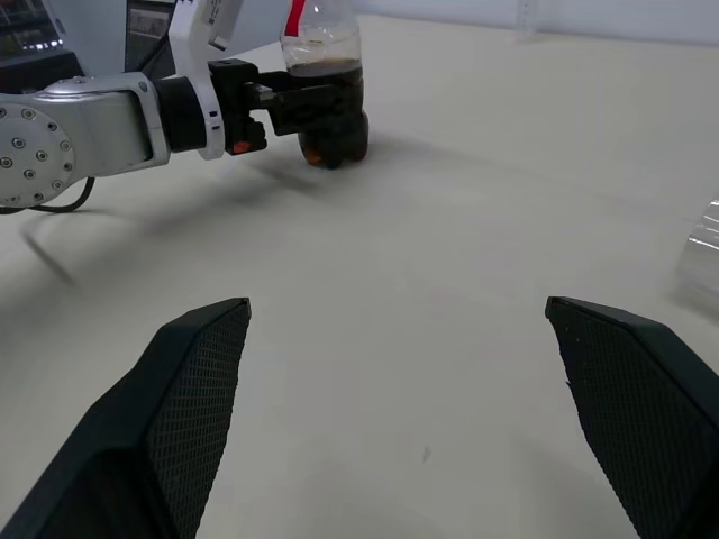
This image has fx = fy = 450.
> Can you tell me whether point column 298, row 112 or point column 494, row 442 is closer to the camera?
point column 494, row 442
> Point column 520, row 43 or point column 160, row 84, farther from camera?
point column 520, row 43
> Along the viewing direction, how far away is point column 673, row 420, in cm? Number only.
6.4
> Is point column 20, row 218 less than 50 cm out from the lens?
Yes.
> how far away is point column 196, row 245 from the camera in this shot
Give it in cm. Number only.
31.0
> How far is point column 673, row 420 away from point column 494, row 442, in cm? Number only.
11.5
